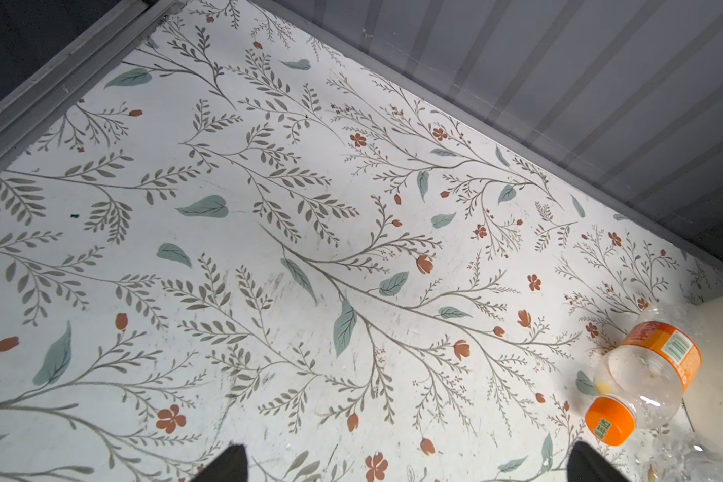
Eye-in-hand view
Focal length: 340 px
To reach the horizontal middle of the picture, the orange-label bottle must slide left.
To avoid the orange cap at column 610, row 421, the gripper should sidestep left.
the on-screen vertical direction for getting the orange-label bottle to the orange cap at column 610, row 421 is down
